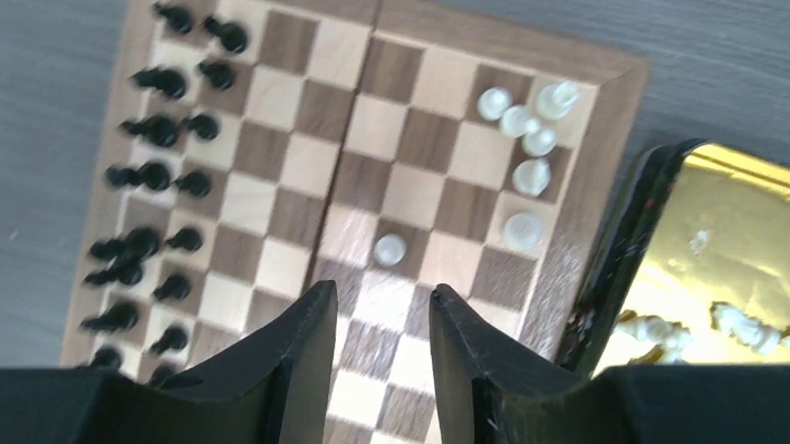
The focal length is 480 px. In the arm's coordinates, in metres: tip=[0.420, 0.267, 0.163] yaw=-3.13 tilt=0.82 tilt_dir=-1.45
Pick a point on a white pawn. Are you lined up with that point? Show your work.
White pawn: pixel (531, 173)
Where the gripper would land if lowered vertically: (409, 255)
Offset right in the picture ≈ 0.064 m
Offset up in the picture ≈ 0.044 m
Picture right, in the arm's axes = (cos(yaw), sin(yaw)) = (cos(-3.13), sin(-3.13)) = (-1.000, -0.012)
Picture up, in the arm's axes = (-sin(yaw), cos(yaw)) = (0.012, -1.000)
Move = offset right × picture right + offset up × picture up = 0.064 × (-1.000, -0.012) + 0.044 × (0.012, -1.000) = (-0.063, -0.045) m
Target = tip + move = (0.420, 0.267) + (-0.063, -0.045) = (0.357, 0.222) m
Distance to move = √((-0.063)² + (-0.045)²) = 0.077 m
Lined up (within 0.02 m)? 0.077 ≥ 0.02, so no
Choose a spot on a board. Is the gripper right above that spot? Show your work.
Board: pixel (354, 156)
Where the gripper would land if lowered vertically: (409, 255)
Offset right in the picture ≈ -0.030 m
Offset up in the picture ≈ 0.054 m
Picture right, in the arm's axes = (cos(yaw), sin(yaw)) = (cos(-3.13), sin(-3.13)) = (-1.000, -0.012)
Picture up, in the arm's axes = (-sin(yaw), cos(yaw)) = (0.012, -1.000)
Move = offset right × picture right + offset up × picture up = -0.030 × (-1.000, -0.012) + 0.054 × (0.012, -1.000) = (0.031, -0.054) m
Target = tip + move = (0.420, 0.267) + (0.031, -0.054) = (0.451, 0.213) m
Distance to move = √(0.031² + (-0.054)²) = 0.062 m
Lined up (within 0.02 m)? 0.062 ≥ 0.02, so no
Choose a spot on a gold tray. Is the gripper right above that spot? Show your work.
Gold tray: pixel (758, 247)
Where the gripper would land if lowered vertically: (409, 255)
Offset right in the picture ≈ 0.193 m
Offset up in the picture ≈ 0.004 m
Picture right, in the arm's axes = (cos(yaw), sin(yaw)) = (cos(-3.13), sin(-3.13)) = (-1.000, -0.012)
Picture up, in the arm's axes = (-sin(yaw), cos(yaw)) = (0.012, -1.000)
Move = offset right × picture right + offset up × picture up = 0.193 × (-1.000, -0.012) + 0.004 × (0.012, -1.000) = (-0.193, -0.006) m
Target = tip + move = (0.420, 0.267) + (-0.193, -0.006) = (0.227, 0.261) m
Distance to move = √((-0.193)² + (-0.006)²) = 0.193 m
Lined up (within 0.02 m)? 0.193 ≥ 0.02, so no
